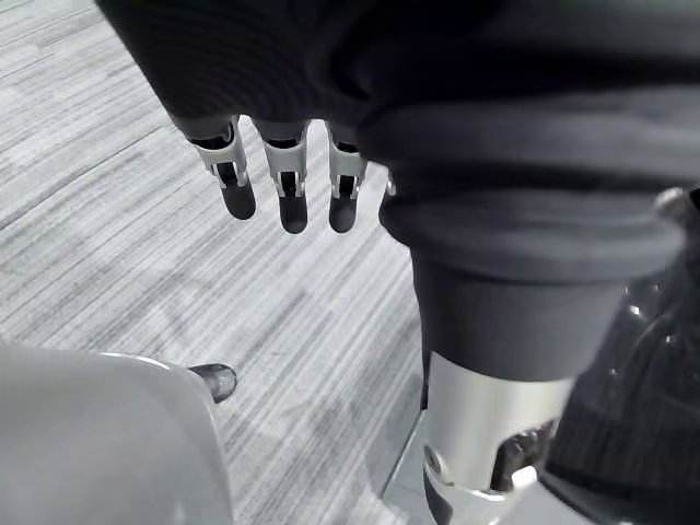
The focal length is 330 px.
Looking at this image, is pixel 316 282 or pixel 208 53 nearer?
pixel 208 53

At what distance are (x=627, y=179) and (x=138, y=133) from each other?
0.844 meters

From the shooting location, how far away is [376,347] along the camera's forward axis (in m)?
0.658

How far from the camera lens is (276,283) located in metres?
0.643

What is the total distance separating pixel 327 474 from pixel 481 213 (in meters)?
0.607

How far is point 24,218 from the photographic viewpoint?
552mm

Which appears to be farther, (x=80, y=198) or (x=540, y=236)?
(x=80, y=198)

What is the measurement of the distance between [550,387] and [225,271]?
2.076ft

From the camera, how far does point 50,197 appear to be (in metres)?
0.580

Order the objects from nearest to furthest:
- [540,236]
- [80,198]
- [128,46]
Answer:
[540,236] → [128,46] → [80,198]

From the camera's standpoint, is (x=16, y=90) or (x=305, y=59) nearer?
(x=305, y=59)

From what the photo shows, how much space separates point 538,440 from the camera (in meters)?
0.065

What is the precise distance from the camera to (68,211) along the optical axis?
0.580m

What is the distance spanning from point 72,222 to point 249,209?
58.8cm

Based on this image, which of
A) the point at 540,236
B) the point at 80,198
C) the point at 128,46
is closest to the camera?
the point at 540,236

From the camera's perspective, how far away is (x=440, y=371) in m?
0.072

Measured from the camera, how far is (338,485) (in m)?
0.548

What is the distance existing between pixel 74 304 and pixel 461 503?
0.662 meters

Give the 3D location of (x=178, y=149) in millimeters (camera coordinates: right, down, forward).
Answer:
(-375, -260, 693)

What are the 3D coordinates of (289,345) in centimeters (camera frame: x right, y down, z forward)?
(-12.7, 13.2, 60.7)

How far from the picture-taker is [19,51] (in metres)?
0.660

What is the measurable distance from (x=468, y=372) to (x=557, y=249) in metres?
0.030

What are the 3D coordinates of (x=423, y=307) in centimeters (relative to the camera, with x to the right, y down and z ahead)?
(1.4, 0.8, 7.2)
